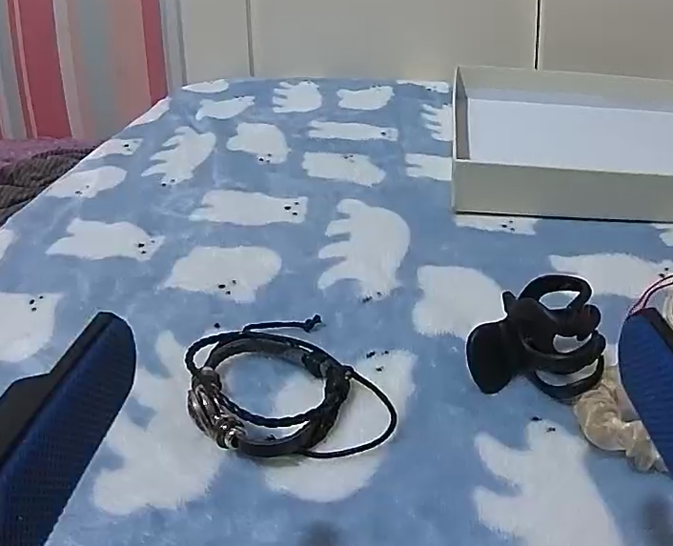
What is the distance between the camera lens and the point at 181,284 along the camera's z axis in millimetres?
294

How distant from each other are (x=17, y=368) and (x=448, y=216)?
0.26 m

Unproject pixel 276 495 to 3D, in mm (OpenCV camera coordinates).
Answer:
(-21, 77, 192)

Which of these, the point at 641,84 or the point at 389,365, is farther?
the point at 641,84

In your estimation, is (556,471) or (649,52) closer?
(556,471)

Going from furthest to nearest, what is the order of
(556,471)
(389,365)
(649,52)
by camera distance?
(649,52)
(389,365)
(556,471)

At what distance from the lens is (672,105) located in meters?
0.49

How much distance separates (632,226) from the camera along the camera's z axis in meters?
0.34

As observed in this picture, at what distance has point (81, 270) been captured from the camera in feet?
1.00

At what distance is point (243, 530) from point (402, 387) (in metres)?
0.09

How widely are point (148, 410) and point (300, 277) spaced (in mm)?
112

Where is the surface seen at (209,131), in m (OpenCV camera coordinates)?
(-0.109, -0.117, 0.480)

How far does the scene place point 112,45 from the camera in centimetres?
120.7

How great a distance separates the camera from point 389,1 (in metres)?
0.56

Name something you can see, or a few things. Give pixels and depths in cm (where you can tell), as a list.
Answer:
- black cord bracelet (277, 393)
- cream scrunchie (613, 418): 19.1 cm

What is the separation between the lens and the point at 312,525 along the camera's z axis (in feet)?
0.60

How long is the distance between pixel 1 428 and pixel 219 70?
610 mm

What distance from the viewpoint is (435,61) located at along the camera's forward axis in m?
0.59
